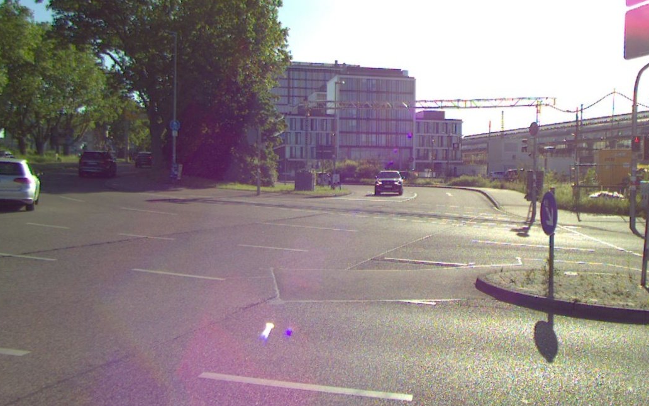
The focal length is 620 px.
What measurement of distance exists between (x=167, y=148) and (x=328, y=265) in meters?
36.9

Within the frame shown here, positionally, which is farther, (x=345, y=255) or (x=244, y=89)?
(x=244, y=89)

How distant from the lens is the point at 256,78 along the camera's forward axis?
146 feet

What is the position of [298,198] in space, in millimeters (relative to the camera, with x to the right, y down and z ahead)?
(-1162, -207, 28476)

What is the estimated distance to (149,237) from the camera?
12.1 m

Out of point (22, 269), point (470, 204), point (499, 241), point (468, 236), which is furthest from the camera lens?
point (470, 204)

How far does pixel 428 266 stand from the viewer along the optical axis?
10077mm

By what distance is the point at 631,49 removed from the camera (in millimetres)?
8712

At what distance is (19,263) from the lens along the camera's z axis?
8811mm

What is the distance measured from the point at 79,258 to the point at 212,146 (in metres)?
34.3

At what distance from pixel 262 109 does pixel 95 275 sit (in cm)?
3830

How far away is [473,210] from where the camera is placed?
83.1ft

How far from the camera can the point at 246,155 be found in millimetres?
48494

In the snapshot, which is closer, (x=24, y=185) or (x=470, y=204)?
(x=24, y=185)

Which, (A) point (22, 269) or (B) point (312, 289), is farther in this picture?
(A) point (22, 269)

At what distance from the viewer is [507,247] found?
1280 cm

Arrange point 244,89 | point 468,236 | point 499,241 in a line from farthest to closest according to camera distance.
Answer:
point 244,89 → point 468,236 → point 499,241

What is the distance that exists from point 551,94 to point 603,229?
18045 millimetres

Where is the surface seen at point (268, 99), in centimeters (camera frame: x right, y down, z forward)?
(-423, -755, 4731)

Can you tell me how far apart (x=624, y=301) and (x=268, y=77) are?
49.0 m

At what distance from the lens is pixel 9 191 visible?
17.1 metres

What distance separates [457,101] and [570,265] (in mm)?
27805

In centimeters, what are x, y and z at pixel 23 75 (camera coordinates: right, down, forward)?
(-3708, -1526, 7928)
